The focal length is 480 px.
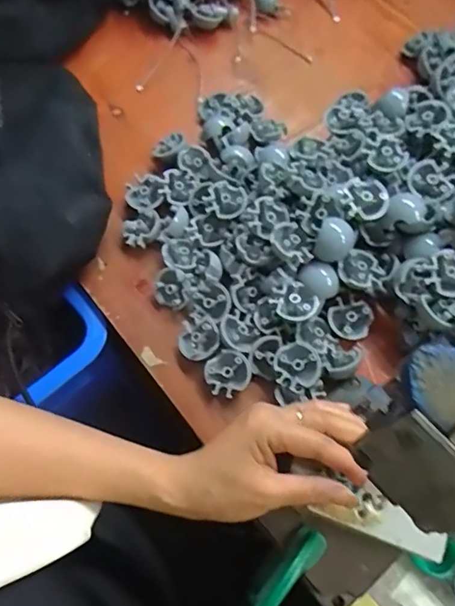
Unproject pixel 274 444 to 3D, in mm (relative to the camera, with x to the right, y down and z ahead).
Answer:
(30, 91, 306)

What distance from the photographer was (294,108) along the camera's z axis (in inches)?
22.29

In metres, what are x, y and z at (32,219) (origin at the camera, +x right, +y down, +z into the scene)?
(-0.165, -0.071, 0.407)

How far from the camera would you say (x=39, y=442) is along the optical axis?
1.045 ft

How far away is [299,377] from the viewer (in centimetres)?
38.8

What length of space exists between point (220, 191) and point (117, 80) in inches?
8.83

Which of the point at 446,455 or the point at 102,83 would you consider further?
the point at 102,83

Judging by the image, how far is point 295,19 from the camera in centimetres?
60.0

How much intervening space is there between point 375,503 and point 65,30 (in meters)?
0.583

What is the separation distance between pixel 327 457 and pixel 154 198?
0.293 meters

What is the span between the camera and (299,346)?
394 mm

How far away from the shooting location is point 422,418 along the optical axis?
167mm

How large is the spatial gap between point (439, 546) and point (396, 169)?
0.311 m

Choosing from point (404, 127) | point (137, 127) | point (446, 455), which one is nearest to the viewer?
point (446, 455)

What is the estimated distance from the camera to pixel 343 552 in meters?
0.327

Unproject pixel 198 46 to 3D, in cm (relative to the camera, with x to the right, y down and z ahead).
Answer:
(-3.4, -30.6, 58.1)

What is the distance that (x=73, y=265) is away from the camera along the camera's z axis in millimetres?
416

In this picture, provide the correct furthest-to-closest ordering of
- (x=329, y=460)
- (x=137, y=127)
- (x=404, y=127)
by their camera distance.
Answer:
(x=137, y=127)
(x=404, y=127)
(x=329, y=460)

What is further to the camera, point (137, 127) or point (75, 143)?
point (137, 127)

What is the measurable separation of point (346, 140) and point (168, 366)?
28.0cm

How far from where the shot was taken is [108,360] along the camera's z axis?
46.6 cm

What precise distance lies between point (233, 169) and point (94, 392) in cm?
25.7

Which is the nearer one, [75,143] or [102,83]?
[75,143]
